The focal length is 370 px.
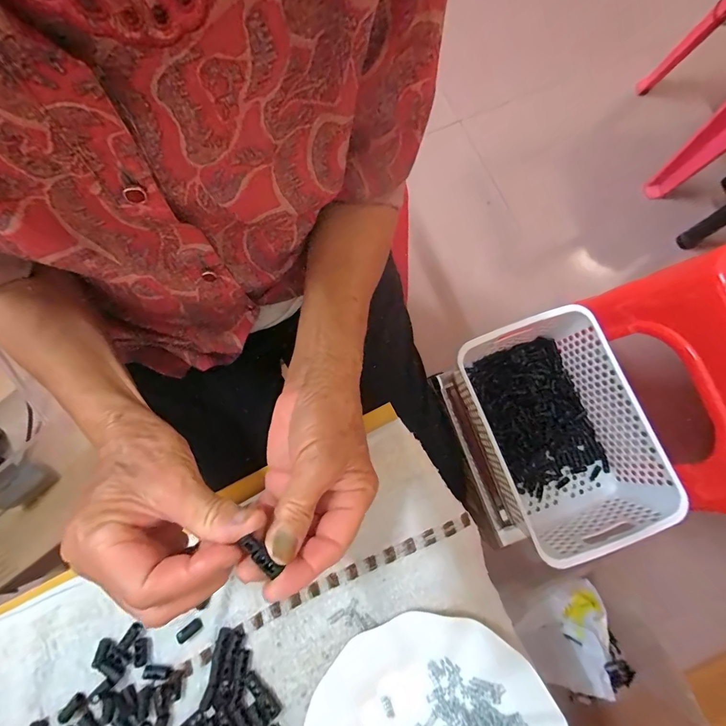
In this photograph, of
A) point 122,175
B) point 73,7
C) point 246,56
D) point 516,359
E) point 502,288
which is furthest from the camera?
point 502,288

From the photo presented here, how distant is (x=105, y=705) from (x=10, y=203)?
36.2 centimetres

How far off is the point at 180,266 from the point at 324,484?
194 mm

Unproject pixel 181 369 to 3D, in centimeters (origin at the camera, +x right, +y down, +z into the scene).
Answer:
(-18.9, 0.7, 39.0)

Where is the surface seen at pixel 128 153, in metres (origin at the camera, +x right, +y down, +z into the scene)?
(-0.124, -0.111, 0.197)

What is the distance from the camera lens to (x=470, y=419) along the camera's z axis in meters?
0.598

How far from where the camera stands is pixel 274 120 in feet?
0.694

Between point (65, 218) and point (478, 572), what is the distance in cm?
38.6

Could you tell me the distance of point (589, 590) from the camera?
0.700m

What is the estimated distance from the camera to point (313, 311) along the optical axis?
0.302 metres

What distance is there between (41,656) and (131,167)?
379mm

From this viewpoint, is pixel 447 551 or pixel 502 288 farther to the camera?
pixel 502 288

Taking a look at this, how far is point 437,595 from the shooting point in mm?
302

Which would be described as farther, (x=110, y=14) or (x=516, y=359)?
(x=516, y=359)

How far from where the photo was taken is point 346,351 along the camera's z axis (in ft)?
0.904

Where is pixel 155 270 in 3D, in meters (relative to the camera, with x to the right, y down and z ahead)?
(-0.150, -0.067, 0.271)

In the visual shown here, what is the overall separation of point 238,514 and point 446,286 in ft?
2.508

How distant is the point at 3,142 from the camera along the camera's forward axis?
0.578 ft

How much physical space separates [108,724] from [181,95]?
0.435m

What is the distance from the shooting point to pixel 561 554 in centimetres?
48.6

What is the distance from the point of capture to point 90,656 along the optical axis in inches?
11.72

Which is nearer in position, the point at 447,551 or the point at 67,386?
the point at 67,386

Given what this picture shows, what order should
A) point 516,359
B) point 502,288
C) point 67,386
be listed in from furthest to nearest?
point 502,288 → point 516,359 → point 67,386
